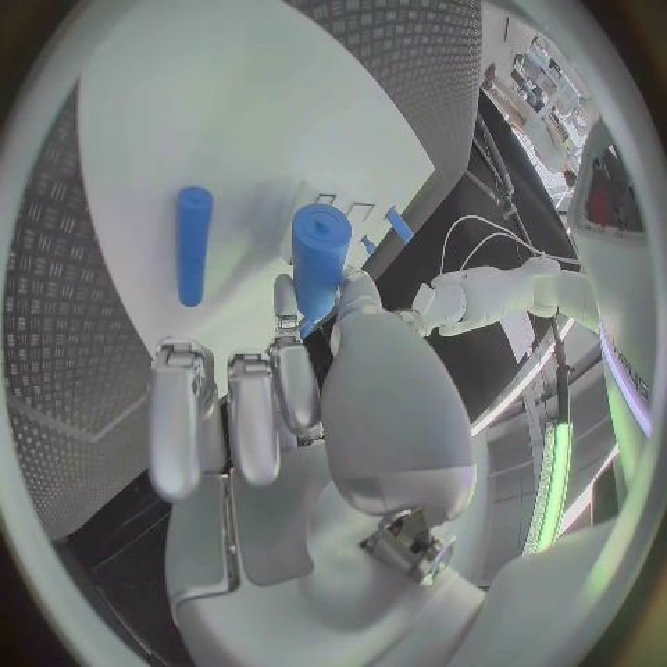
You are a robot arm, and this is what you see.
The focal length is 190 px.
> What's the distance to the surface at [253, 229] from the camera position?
The surface at [253, 229] sits about 0.106 meters away.
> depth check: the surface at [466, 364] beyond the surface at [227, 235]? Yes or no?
yes
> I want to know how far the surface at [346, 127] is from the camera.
Roughly 0.089 meters.
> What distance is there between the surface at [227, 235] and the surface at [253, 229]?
approx 0.018 meters
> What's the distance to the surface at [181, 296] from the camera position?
It's about 0.084 meters away.
